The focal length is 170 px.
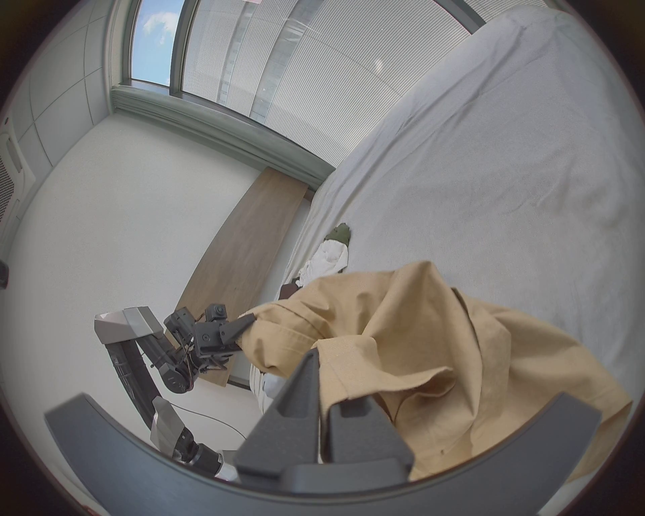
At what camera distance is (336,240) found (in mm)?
491

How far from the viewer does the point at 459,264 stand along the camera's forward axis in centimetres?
18.1

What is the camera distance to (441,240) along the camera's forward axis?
22.0cm

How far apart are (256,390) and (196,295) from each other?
566 millimetres

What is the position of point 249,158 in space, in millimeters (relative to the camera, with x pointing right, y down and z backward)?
(-586, -814, -1235)

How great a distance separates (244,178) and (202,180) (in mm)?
326

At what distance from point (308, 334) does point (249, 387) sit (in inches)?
33.71

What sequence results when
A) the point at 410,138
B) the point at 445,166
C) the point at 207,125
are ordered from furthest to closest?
the point at 207,125, the point at 410,138, the point at 445,166

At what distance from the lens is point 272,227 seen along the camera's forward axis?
112.9 centimetres

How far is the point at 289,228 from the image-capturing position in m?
1.228

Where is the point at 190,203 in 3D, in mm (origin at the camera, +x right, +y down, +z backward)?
(-882, -371, -978)

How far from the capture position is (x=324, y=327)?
0.668ft

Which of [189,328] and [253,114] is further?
[253,114]

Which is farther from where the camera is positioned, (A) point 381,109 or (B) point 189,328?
(A) point 381,109

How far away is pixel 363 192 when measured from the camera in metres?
0.537

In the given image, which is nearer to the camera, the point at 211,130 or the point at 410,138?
the point at 410,138

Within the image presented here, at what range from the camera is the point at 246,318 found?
216mm

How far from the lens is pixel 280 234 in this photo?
113.2cm

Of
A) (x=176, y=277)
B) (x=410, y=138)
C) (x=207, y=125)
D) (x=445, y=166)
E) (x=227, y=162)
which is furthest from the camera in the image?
(x=227, y=162)

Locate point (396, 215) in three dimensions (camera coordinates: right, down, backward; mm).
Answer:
(156, -89, -337)

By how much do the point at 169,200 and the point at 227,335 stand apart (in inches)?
48.60

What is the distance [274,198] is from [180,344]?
1.144m

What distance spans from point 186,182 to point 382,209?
1.345m
